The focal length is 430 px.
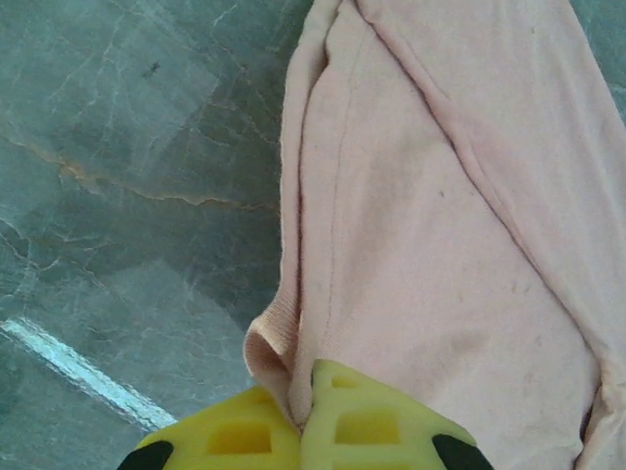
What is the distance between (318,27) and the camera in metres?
0.196

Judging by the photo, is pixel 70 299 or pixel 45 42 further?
pixel 70 299

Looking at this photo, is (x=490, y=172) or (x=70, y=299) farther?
(x=490, y=172)

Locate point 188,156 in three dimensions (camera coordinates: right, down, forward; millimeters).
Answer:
(-58, -37, 196)

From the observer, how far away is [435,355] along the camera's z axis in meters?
0.281

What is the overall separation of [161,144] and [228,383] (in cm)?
12.8

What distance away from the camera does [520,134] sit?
0.940 feet

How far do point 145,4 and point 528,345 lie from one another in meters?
0.338

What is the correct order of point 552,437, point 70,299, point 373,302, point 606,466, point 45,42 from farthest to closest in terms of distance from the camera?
point 606,466, point 552,437, point 373,302, point 70,299, point 45,42

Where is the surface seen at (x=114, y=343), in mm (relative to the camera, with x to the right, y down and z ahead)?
(-93, 51, 196)

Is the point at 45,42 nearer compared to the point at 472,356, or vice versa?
the point at 45,42

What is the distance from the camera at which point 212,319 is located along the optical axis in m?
0.216

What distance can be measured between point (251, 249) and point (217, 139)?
57mm

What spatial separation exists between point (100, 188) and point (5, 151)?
0.122ft

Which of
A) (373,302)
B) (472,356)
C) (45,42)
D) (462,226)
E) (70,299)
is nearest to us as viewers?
(45,42)

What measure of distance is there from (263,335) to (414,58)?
19.5cm

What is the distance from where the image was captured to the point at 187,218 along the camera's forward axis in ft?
0.661

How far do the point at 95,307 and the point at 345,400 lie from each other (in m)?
0.154

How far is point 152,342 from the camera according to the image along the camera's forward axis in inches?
8.04

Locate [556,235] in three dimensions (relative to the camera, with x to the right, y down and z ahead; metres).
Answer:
(0.181, 0.000, 0.321)

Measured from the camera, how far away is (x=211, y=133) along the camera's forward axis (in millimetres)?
199

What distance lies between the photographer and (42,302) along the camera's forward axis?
0.180 metres

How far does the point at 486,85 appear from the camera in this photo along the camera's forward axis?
26.8 centimetres
